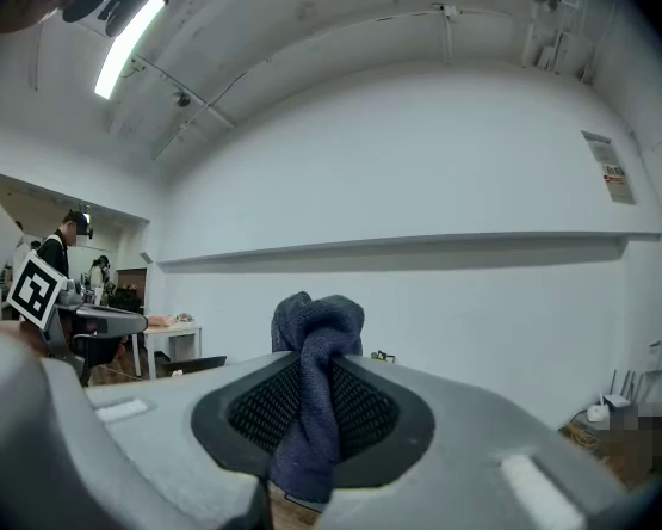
(1) Measured from the camera, is pixel (309, 388) farther than pixel (258, 272)?
Solution: no
(2) Out of the cloth at (317, 315) and pixel (266, 251), which one is the farther away?
Solution: pixel (266, 251)
(3) Is pixel (236, 314) more in the foreground than pixel (471, 185)?
Solution: no
(4) camera to pixel (322, 324) distance pls
Solution: 4.1 inches
(5) In this picture, how far from the camera is pixel (217, 382)?
Solution: 2.3 inches
(6) How distant is pixel (236, 314) from pixel (217, 382)?
Solution: 63.9 inches
(7) How much is the distance from the cloth at (317, 315) to pixel (266, 251)?
Solution: 49.3 inches
